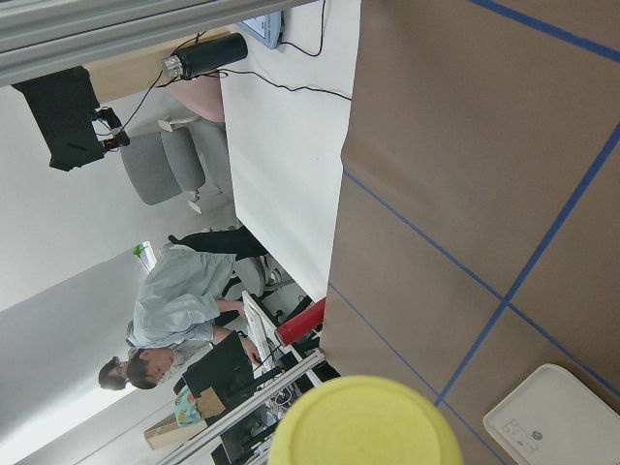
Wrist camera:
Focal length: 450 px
How much distance separates the camera from the surface at (158, 75) (centimeters)? No need to be exact. Just the number. 119
How much larger is the depth of the surface at (350, 320) than that of the surface at (523, 315) (centimeters)? No need to be exact. Just the number. 52
Report the point-to-point distance between the surface at (158, 75) and the surface at (350, 320). Answer in centimeters. No need to be exact. Just the number. 84
Give the depth of the surface at (189, 315) relative to the camera. Answer in centimeters. No need to be exact. Just the number. 236
Compute the depth of the surface at (584, 228) in camera coordinates. Answer in centimeters. No need to be exact. Just the number. 56
Estimate how far from the lens the surface at (249, 125) is. Answer in centimeters. No need to be exact. Just the number. 141
From where this photo was taken, how far away is the surface at (573, 373) (centimeters)? No need to be exact. Just the number. 68
